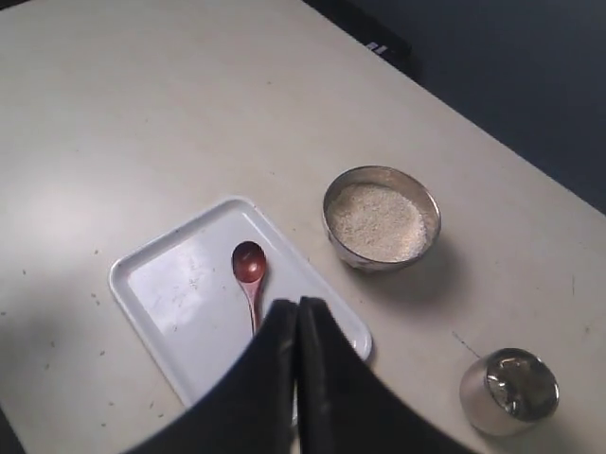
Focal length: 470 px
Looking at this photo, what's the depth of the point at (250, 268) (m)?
I'd estimate 0.544 metres.

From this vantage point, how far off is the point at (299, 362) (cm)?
9.9 centimetres or so.

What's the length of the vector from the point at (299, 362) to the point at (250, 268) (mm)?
Estimated: 450 millimetres.

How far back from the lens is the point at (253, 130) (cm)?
It's roughly 69.3 centimetres from the lens.

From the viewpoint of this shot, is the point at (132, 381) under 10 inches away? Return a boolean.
false

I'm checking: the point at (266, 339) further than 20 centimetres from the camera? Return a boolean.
false

